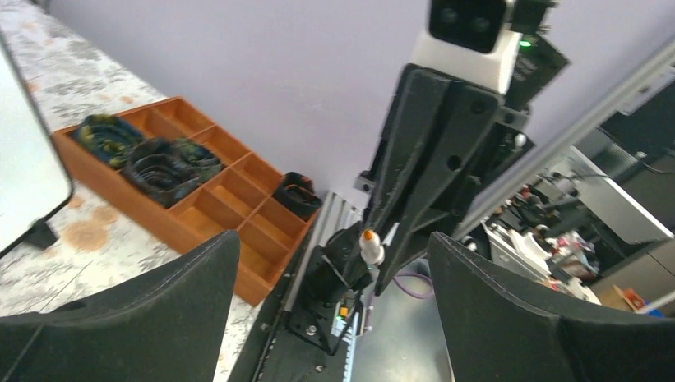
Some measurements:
Between the spot at pixel 118,332 and the spot at pixel 272,99, the nearer to the camera turns out to be the spot at pixel 118,332.
Measured point to point, the spot at pixel 272,99 and the spot at pixel 78,199 are 42.9 centimeters apart.
Checking the spot at pixel 78,199 against the spot at pixel 478,56, the one with less depth is the spot at pixel 478,56.
For the spot at pixel 145,40 versus the spot at pixel 55,241, the deeper object is the spot at pixel 145,40.
From the viewpoint of this photo, the spot at pixel 628,267 is 389.4 centimeters away.
The real-world distance between the spot at pixel 478,56 and the spot at pixel 145,40 is approximately 77.7 centimeters.
